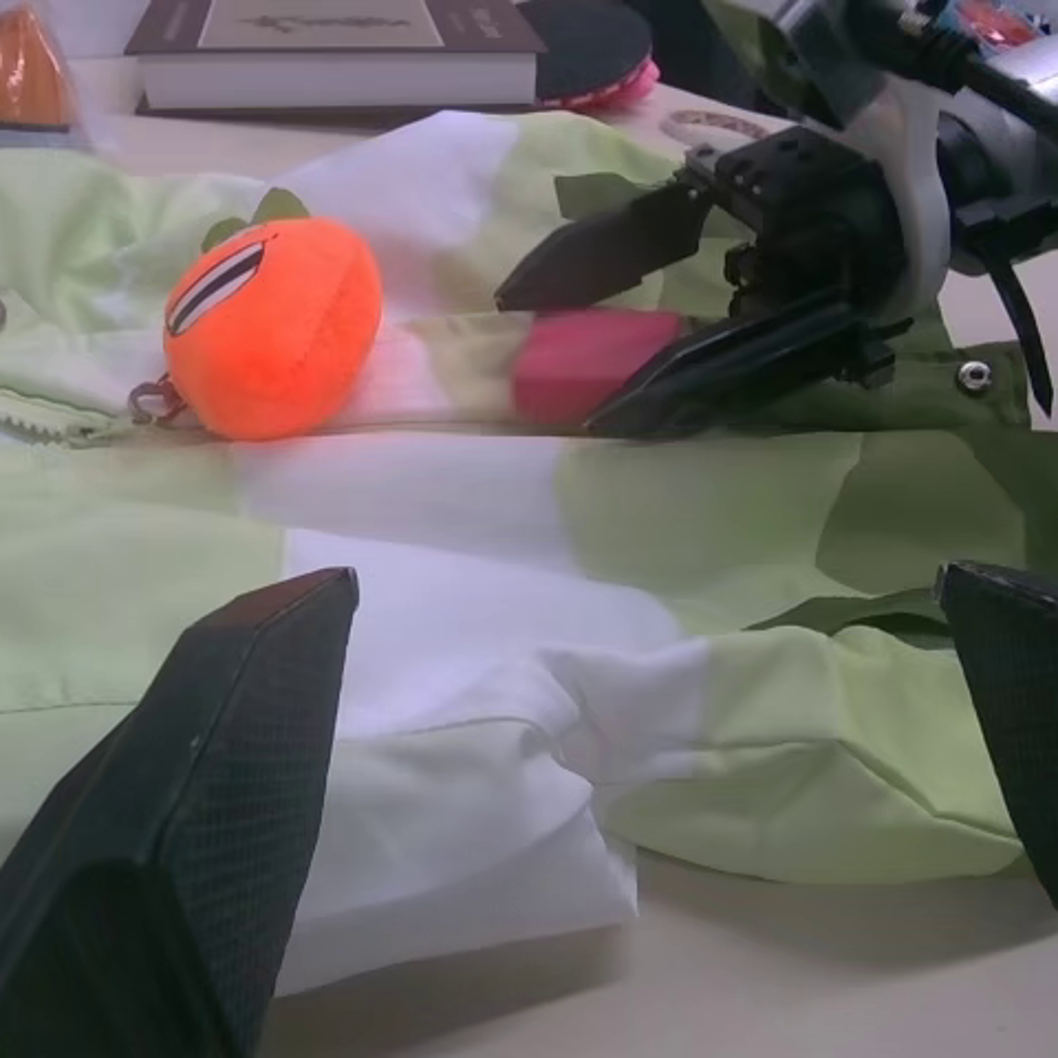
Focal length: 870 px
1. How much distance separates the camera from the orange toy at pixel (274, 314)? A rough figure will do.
23 cm
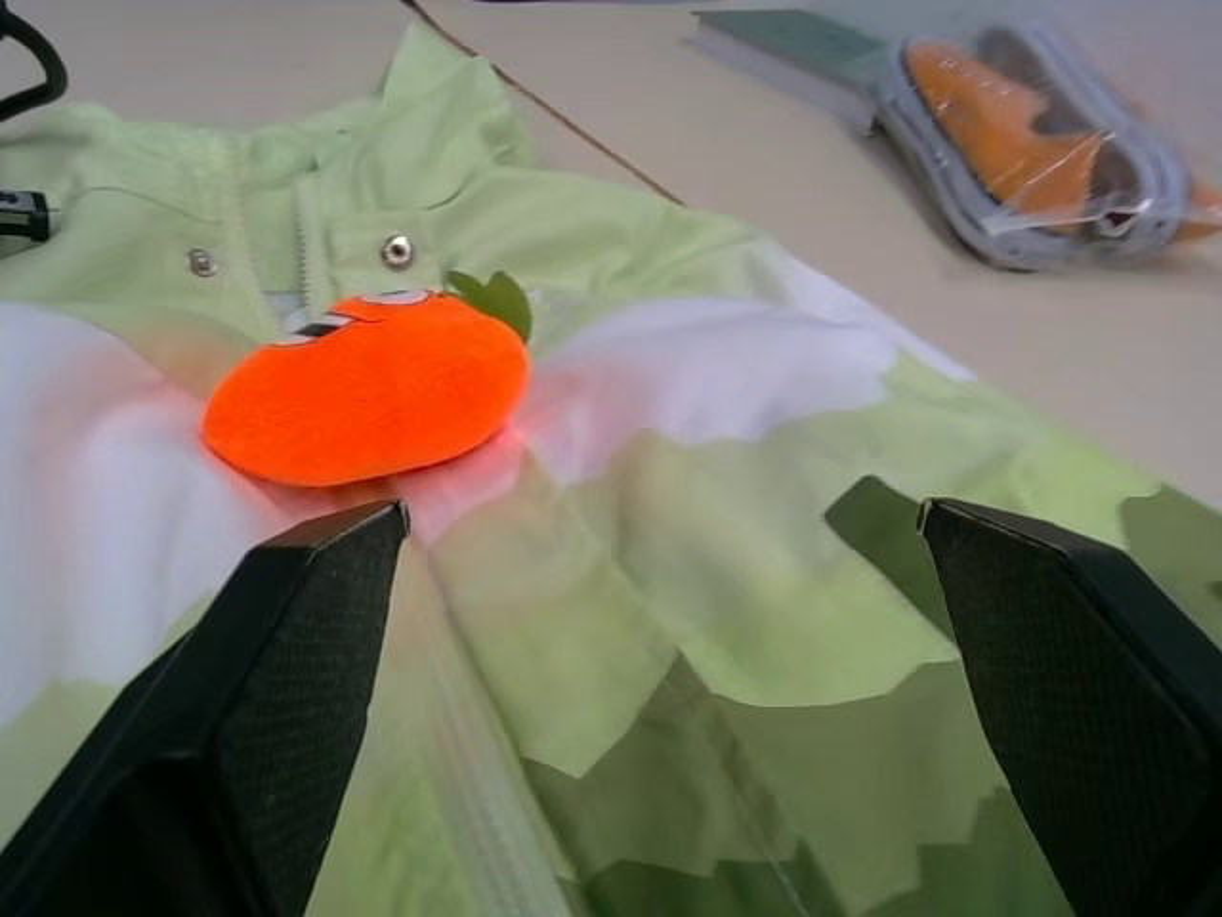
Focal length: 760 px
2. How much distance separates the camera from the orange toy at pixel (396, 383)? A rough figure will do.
18 cm
